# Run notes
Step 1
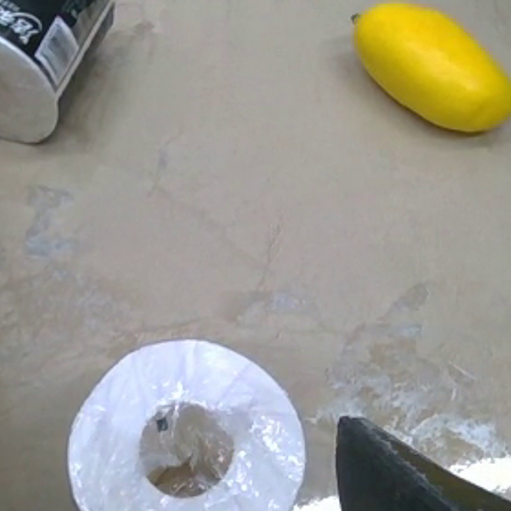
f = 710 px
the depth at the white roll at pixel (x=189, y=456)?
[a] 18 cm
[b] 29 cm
[b] 29 cm
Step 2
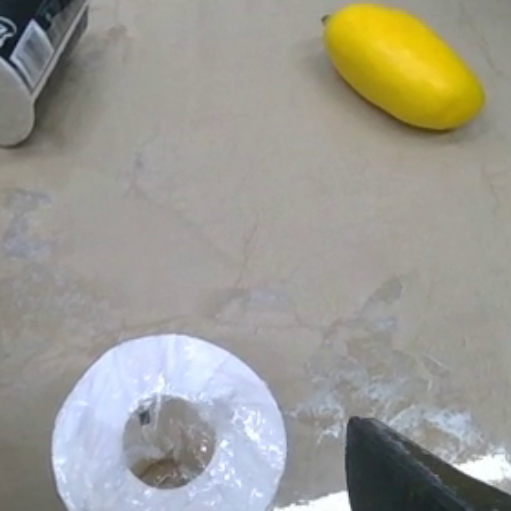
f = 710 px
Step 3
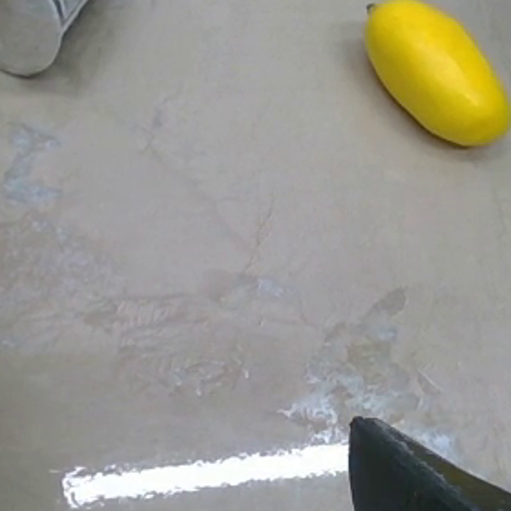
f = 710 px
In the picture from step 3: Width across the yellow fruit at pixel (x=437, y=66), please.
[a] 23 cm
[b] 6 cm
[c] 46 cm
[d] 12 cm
[b] 6 cm
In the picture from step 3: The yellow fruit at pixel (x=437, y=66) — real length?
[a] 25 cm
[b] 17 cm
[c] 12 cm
[c] 12 cm
